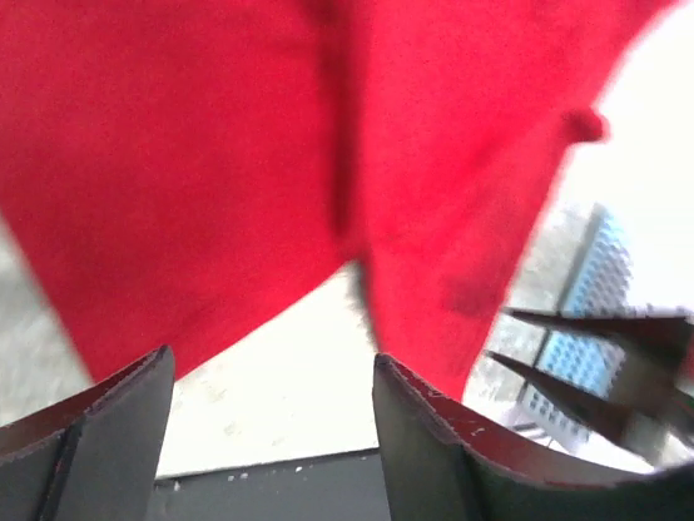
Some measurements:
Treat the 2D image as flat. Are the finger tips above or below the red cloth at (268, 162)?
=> below
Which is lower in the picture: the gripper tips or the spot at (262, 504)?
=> the spot at (262, 504)
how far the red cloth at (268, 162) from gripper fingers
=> about 129mm
